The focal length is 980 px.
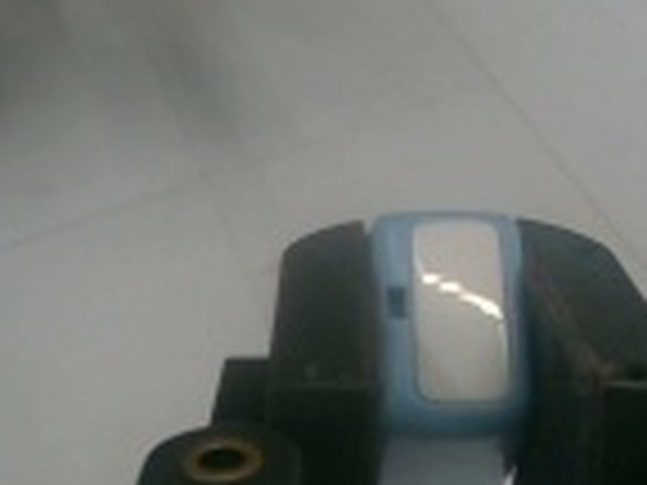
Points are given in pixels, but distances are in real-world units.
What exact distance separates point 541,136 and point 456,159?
26 mm

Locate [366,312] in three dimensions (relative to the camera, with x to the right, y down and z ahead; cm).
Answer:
(0.4, 0.6, 8.5)

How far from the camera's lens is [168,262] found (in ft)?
0.874

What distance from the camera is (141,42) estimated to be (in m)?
0.334

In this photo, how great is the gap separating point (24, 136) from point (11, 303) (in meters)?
0.068

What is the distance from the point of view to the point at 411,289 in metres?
0.092

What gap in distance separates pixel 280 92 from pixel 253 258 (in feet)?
0.225

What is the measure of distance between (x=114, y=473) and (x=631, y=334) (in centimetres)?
16.9

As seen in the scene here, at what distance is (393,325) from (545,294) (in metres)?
0.014

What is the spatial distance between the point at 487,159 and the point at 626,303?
19.4 cm

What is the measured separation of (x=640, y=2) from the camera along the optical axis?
0.314m

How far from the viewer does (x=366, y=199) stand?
272 mm

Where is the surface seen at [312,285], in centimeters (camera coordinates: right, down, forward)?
(-0.1, 0.4, 9.0)

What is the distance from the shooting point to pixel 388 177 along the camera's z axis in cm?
27.7

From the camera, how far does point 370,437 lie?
76mm

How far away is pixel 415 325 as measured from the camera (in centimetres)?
9.0

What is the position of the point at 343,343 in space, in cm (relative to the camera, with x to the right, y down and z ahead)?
(0.2, 0.8, 8.0)

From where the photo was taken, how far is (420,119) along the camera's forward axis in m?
0.291
